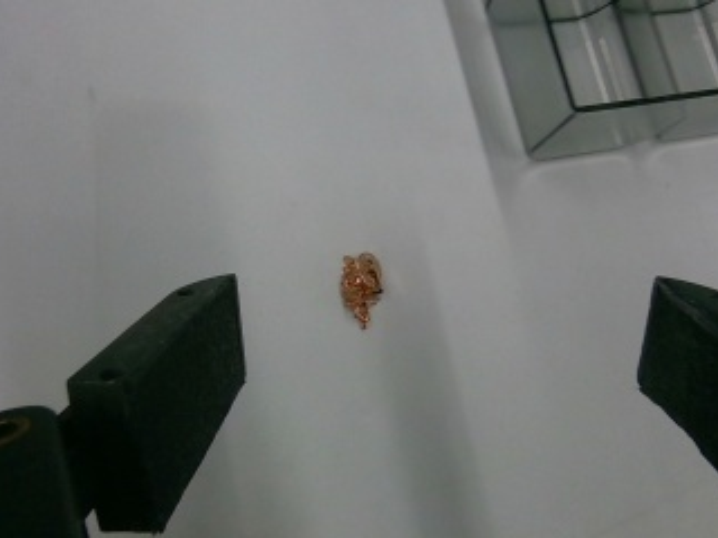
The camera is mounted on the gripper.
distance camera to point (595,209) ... 7.4 inches
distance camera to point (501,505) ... 6.4 inches
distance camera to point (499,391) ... 6.7 inches
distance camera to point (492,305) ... 6.9 inches
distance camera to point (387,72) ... 7.4 inches
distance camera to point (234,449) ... 6.2 inches
